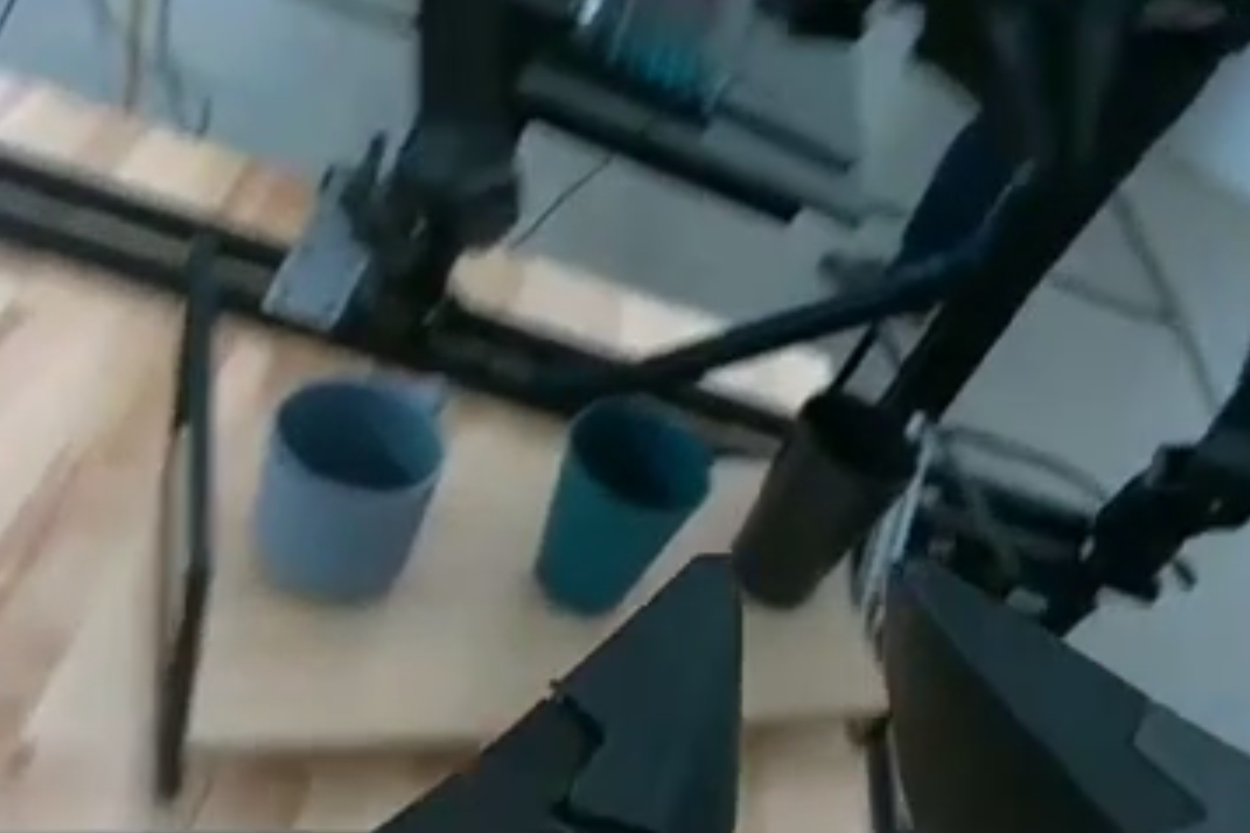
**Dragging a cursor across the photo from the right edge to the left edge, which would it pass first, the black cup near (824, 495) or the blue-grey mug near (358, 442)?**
The black cup.

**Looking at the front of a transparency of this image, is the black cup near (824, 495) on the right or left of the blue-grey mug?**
Right.

